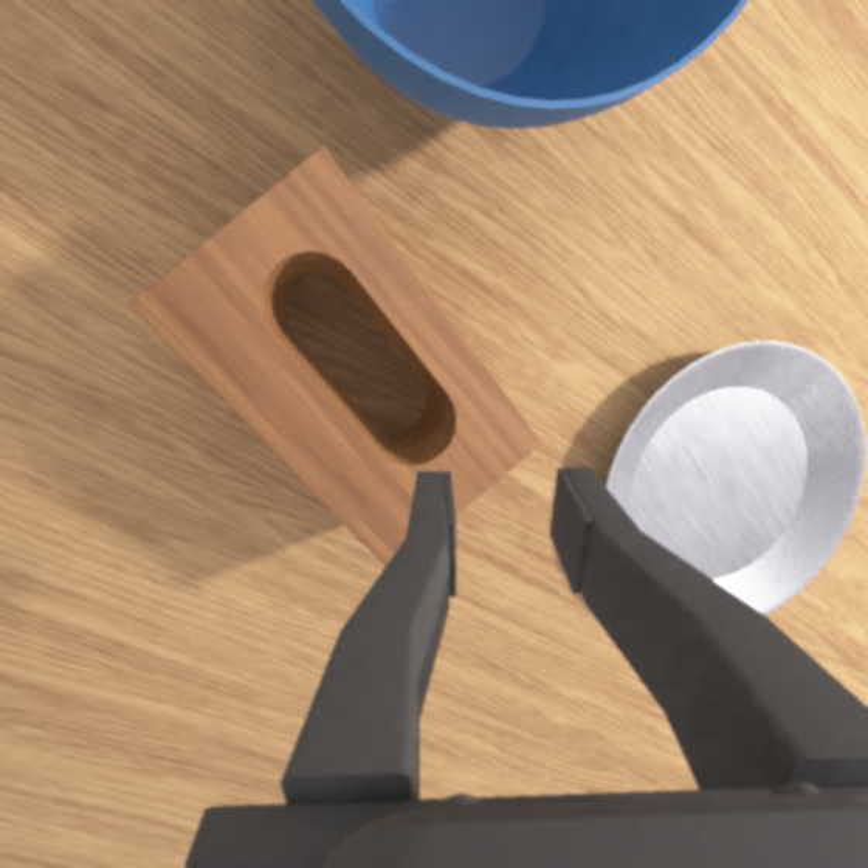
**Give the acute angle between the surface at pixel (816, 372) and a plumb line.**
~60 deg

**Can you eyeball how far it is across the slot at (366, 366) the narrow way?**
~1.4 inches

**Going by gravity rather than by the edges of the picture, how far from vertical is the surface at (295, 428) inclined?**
~90 deg

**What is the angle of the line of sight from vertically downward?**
~17 deg

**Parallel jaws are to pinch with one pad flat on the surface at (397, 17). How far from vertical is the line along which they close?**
~0 deg

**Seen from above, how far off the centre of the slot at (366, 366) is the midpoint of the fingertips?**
~1.8 inches

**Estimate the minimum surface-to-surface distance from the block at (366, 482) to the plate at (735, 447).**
~2.8 inches

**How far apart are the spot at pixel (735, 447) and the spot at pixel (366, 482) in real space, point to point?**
~9.5 inches

